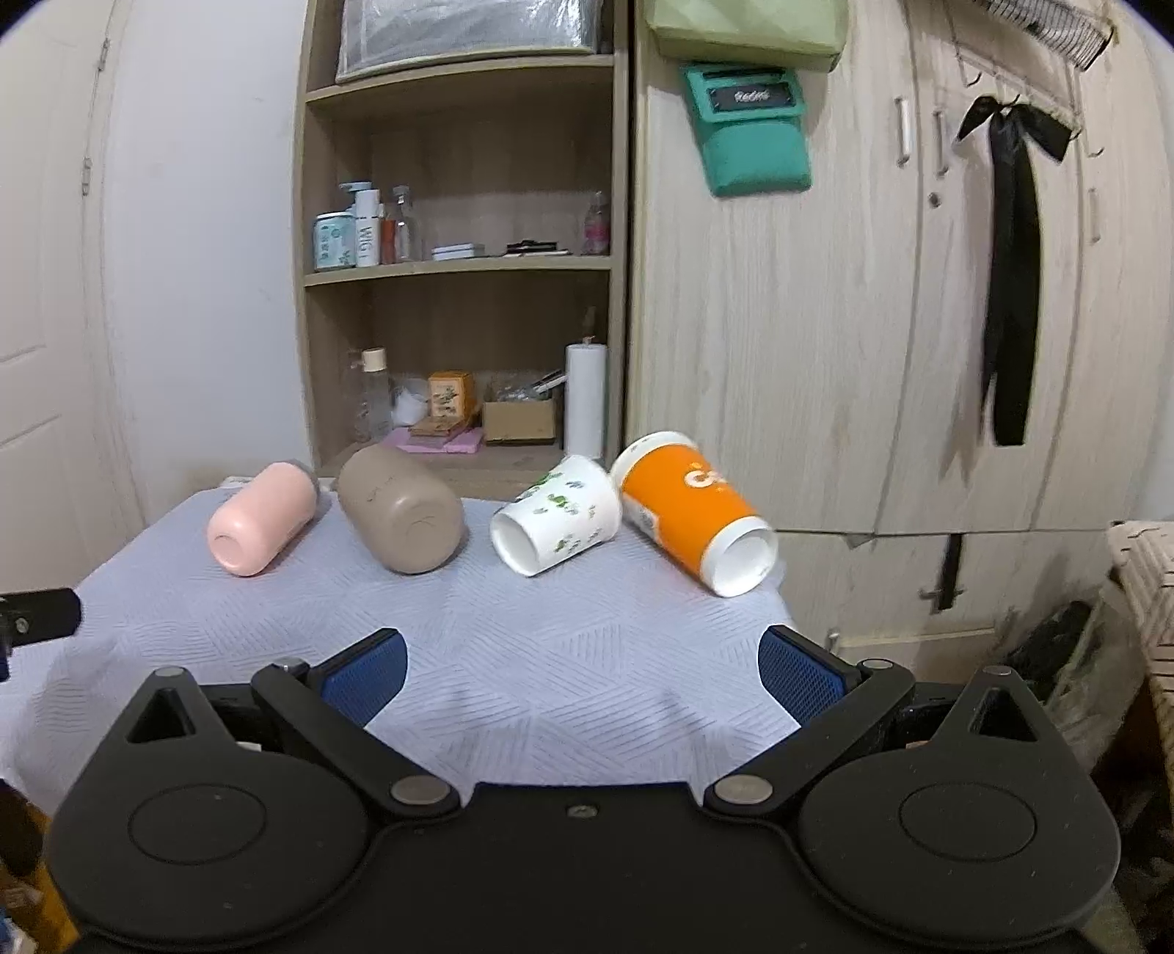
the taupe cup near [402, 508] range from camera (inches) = 14
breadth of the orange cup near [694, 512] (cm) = 7
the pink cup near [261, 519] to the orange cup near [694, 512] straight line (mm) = 326
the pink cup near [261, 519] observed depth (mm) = 371
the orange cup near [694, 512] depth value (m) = 0.39
